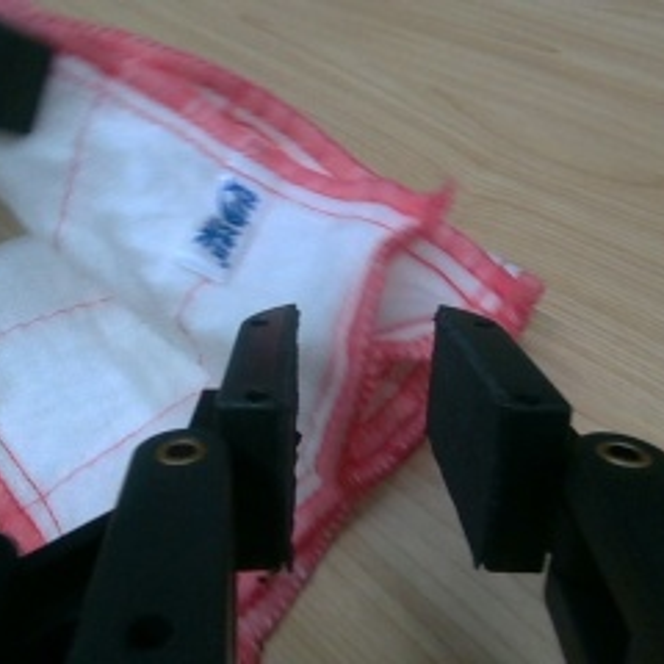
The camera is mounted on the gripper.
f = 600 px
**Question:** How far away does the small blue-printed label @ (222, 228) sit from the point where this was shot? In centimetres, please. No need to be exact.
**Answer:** Looks like 15 cm.

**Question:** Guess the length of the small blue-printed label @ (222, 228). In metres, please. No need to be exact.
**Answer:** Estimated 0.02 m.

